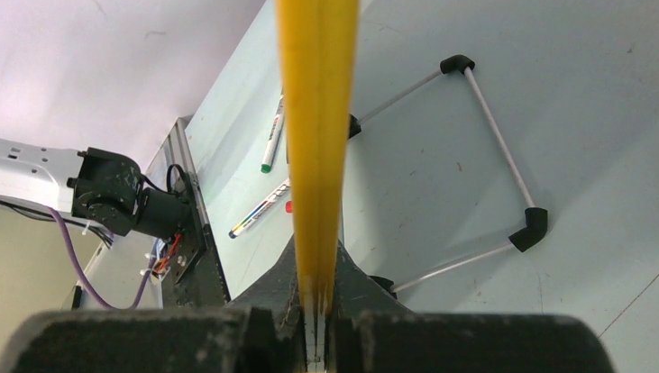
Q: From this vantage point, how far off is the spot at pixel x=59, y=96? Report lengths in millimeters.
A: Approximately 684 millimeters.
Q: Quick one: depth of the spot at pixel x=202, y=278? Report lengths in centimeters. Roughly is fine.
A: Approximately 46 centimeters.
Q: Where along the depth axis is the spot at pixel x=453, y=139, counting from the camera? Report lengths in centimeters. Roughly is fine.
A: Approximately 28 centimeters.
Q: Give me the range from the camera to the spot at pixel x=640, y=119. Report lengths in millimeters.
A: Approximately 199 millimeters.
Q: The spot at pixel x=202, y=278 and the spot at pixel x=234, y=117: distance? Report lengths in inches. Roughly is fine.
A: Approximately 10 inches.
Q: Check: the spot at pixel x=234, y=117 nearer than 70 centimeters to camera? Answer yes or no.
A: Yes.
